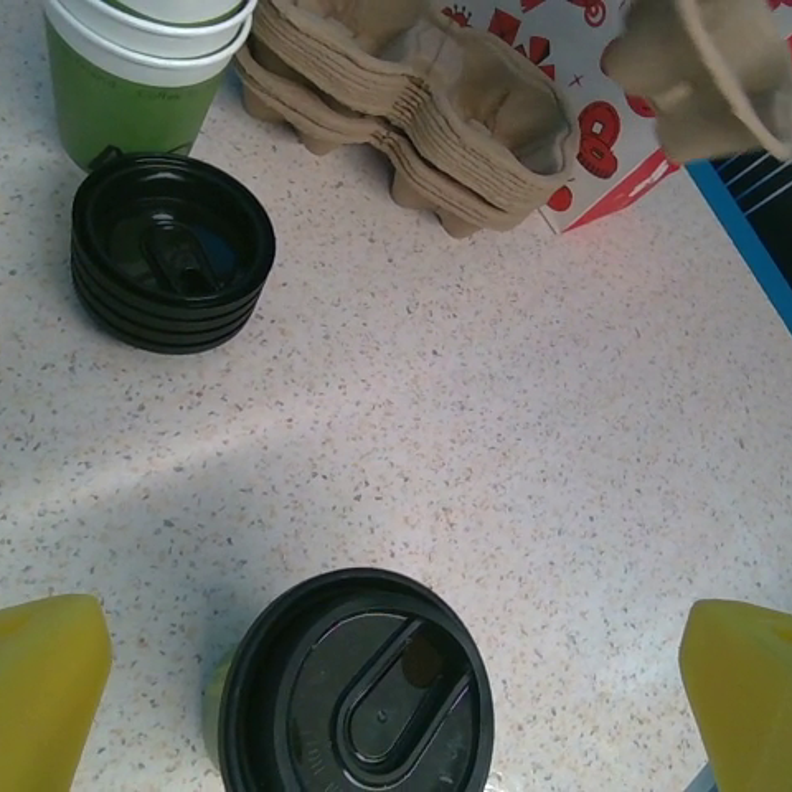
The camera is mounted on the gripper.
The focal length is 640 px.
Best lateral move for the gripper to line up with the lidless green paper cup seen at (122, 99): left.
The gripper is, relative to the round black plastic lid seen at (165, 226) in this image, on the right.
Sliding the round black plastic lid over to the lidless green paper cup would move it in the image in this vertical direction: up.
